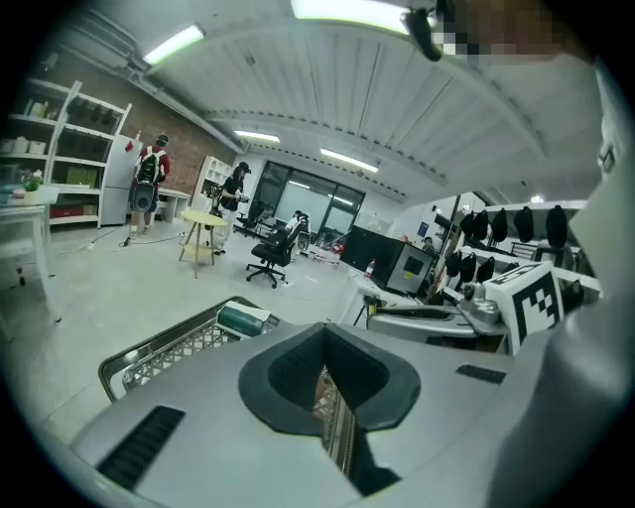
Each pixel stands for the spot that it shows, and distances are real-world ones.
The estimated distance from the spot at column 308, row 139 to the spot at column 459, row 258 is 3.69m.
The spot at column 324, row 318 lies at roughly 1.81m from the camera.
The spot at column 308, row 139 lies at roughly 3.04m from the camera.
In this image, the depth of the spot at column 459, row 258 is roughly 1.08m.
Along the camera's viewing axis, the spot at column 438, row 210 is 4.19m out.
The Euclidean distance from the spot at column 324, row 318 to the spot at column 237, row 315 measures 1.55m.
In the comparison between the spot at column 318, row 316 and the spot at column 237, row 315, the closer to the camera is the spot at column 237, row 315.
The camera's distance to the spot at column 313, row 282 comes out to 2.77m.
